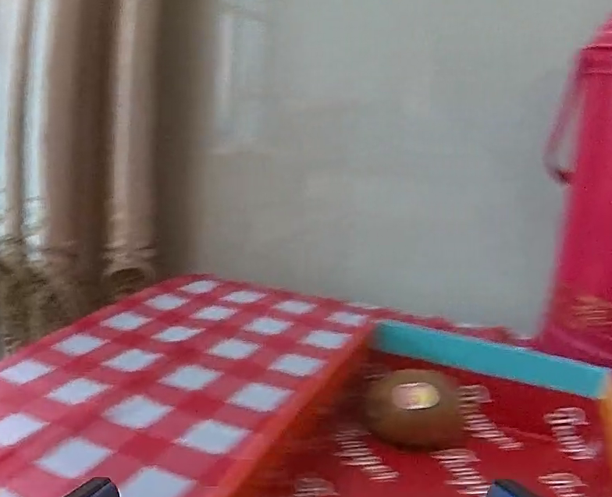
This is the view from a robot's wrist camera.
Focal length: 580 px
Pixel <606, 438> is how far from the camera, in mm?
307 mm, roughly.

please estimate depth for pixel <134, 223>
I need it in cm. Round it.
That's 68 cm.

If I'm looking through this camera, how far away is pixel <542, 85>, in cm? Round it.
It's roughly 56 cm from the lens.

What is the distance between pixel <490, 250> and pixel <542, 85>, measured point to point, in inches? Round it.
About 7 in apart.

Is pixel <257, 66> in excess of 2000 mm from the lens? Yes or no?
no

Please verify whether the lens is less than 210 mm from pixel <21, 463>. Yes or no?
no

